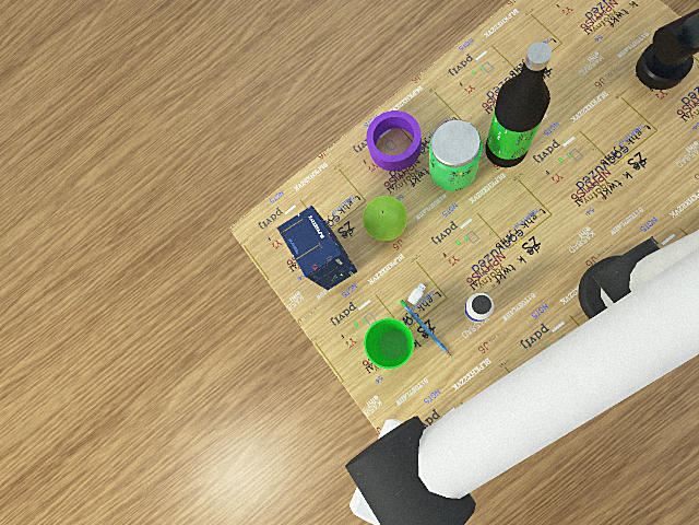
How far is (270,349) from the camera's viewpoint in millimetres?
1746

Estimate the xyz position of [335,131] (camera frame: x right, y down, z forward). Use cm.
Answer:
(-5.1, -48.9, 185.7)

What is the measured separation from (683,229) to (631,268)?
0.235m

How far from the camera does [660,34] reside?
812 millimetres

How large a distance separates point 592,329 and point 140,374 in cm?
171.1

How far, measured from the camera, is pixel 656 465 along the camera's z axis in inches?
58.42

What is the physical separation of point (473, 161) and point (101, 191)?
1.672m

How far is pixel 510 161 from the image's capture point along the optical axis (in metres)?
0.888

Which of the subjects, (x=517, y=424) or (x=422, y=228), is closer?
(x=517, y=424)

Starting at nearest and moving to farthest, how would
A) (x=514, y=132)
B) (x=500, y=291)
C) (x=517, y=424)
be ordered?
(x=517, y=424)
(x=514, y=132)
(x=500, y=291)

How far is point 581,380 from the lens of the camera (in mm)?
441

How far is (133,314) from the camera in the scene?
1.857 meters

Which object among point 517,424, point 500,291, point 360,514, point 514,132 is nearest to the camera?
point 517,424

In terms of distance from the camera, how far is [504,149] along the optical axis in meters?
0.845

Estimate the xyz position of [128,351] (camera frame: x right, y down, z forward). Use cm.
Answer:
(-81.8, 32.9, 183.4)

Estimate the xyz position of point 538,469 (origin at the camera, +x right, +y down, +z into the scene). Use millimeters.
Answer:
(587, 641, 1535)

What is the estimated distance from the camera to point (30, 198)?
2029 millimetres

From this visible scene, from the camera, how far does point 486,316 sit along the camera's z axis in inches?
31.80

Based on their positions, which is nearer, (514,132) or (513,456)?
(513,456)

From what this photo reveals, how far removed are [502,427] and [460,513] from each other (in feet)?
0.330

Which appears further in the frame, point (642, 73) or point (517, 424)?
point (642, 73)

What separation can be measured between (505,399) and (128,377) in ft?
5.500

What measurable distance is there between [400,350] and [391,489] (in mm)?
406
